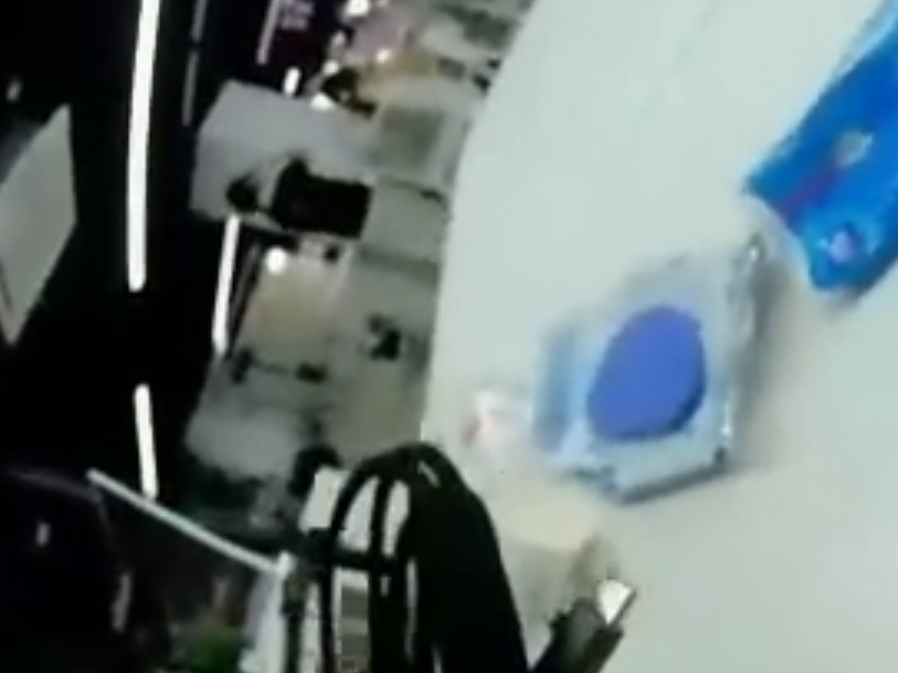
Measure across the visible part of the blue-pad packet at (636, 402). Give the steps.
Actual span ≈ 13.4 cm
Edge pixels: (618, 499), (664, 264)
Apparent span = √((664 - 618)² + (499 - 264)²) = 239 px
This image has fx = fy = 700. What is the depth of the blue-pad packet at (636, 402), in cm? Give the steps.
Distance = focal length × actual span / apparent span = 700 × 13.4 / 239 = 39.2 cm
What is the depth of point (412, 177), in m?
3.10
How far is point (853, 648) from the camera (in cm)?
20.6
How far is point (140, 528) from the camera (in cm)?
75.6
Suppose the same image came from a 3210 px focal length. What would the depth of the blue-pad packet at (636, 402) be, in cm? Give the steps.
Distance = focal length × actual span / apparent span = 3210 × 13.4 / 239 = 180.0 cm
